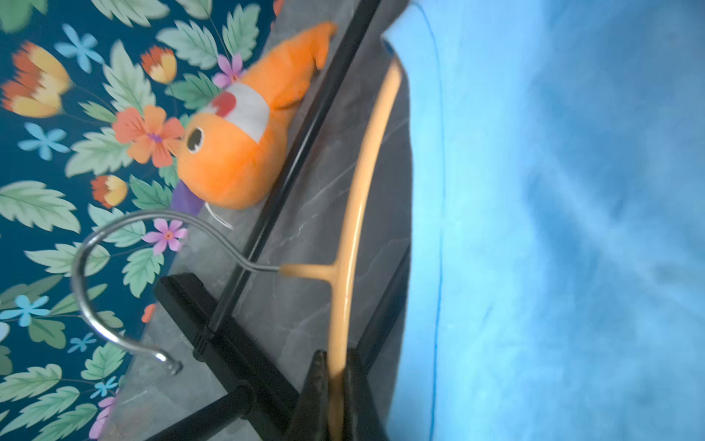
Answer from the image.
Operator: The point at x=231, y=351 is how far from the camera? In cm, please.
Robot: About 26.8 centimeters.
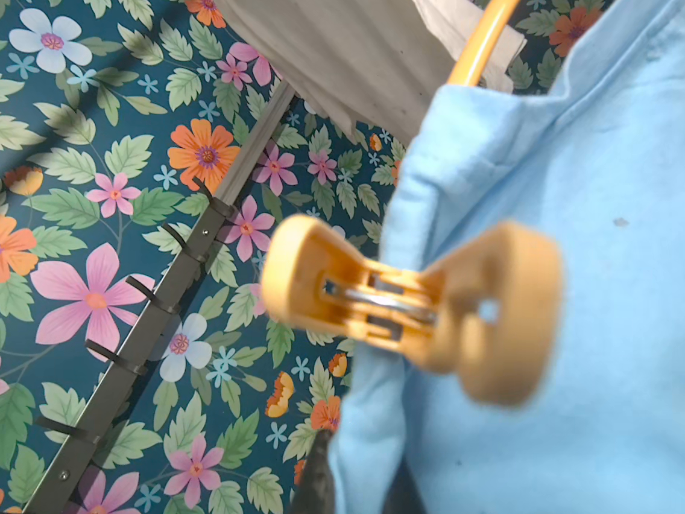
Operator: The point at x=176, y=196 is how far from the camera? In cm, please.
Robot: About 59.6 centimeters.
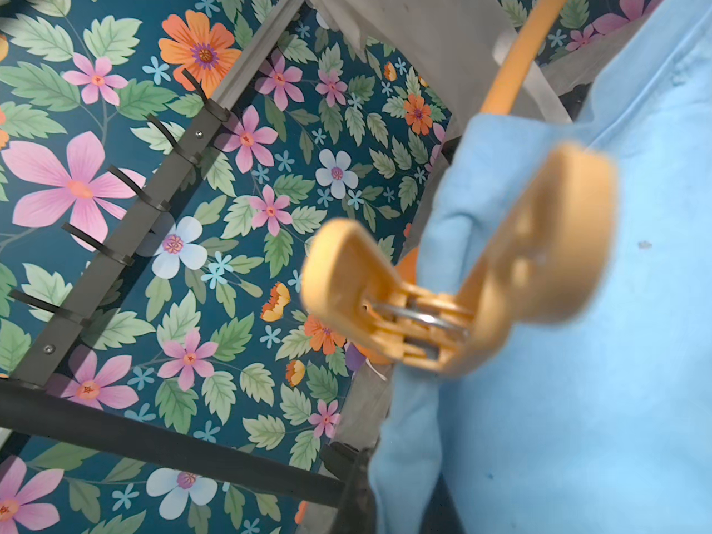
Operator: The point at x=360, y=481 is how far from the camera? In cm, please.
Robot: About 8.1 centimeters.
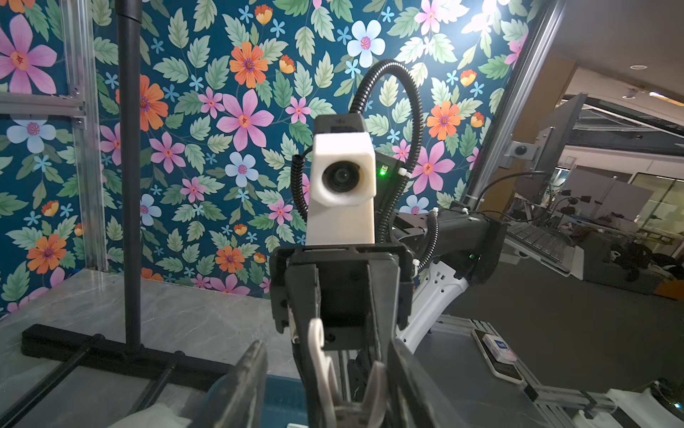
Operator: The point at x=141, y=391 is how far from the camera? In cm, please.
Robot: About 43.8 centimeters.
